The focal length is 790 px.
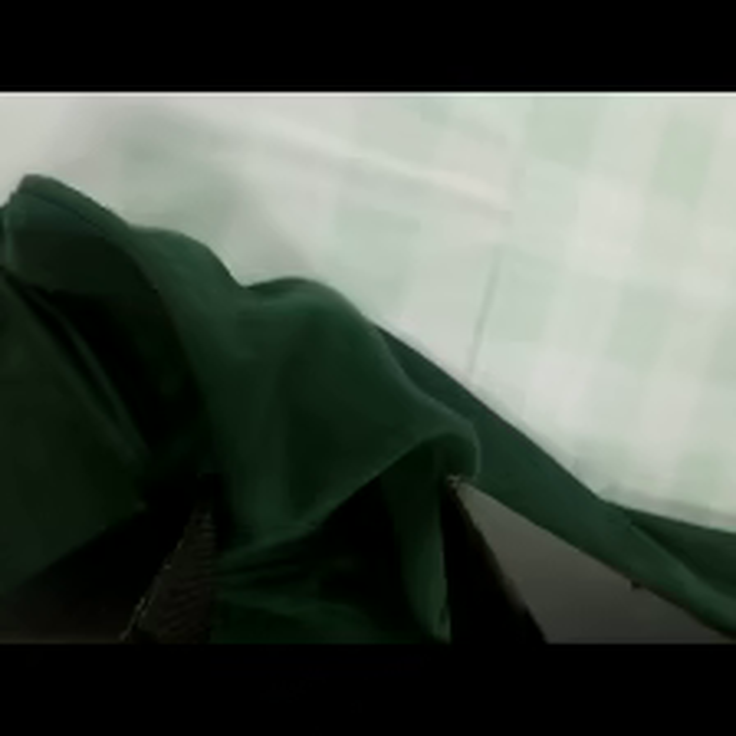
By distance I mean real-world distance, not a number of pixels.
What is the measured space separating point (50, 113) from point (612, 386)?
0.276 metres

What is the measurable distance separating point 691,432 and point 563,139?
7.05 inches

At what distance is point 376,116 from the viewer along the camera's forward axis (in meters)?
0.297

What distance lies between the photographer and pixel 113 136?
0.256m

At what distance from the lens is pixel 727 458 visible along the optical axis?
1.444ft

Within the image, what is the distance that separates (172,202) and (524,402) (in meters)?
0.183

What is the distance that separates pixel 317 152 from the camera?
0.950 ft

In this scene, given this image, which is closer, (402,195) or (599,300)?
(402,195)

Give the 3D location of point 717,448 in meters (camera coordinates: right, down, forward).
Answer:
(0.206, 0.037, 0.434)

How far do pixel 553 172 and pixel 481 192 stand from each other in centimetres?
3.9

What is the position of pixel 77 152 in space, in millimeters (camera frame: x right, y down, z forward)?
(-85, -73, 252)

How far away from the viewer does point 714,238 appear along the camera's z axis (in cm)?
39.7

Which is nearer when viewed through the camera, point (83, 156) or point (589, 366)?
point (83, 156)

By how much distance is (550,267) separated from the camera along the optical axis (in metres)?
0.352

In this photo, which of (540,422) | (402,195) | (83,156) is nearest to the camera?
(83,156)

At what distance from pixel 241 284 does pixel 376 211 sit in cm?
6.2

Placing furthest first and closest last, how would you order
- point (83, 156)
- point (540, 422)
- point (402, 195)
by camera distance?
point (540, 422), point (402, 195), point (83, 156)

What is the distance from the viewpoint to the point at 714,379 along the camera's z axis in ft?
1.379

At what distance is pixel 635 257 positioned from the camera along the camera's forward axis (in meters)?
0.375

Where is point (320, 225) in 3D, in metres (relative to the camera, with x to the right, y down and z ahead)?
(-0.009, -0.058, 0.296)

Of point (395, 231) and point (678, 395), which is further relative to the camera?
point (678, 395)

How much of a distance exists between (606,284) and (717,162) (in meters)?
0.089

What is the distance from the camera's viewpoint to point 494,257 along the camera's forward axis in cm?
33.6
